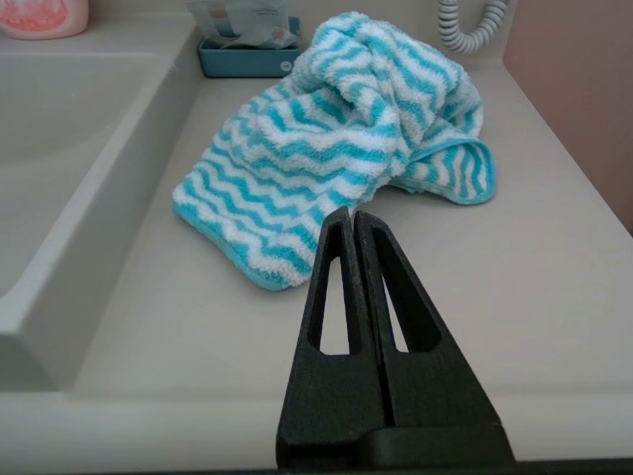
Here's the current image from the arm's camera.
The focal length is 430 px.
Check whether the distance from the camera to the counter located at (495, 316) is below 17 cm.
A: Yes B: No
B
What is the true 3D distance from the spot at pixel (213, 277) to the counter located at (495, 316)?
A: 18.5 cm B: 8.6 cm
A
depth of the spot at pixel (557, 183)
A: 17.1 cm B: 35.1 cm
B
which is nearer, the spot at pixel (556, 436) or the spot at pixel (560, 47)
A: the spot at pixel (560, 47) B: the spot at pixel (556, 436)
B
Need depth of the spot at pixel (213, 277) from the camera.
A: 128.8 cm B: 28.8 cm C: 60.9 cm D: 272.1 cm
B
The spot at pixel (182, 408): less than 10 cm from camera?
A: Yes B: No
B
